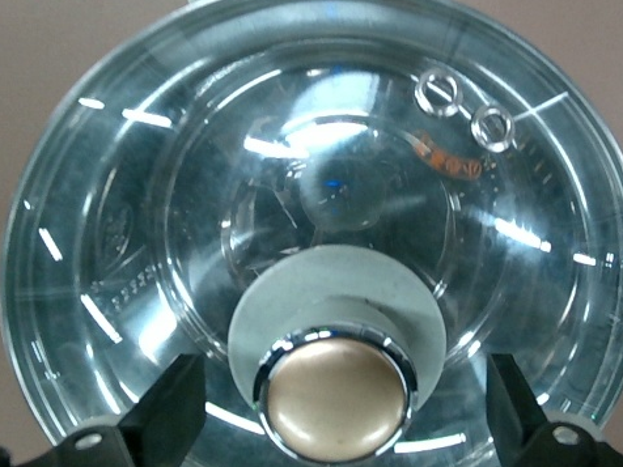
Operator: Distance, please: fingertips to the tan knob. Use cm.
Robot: 3.2 centimeters
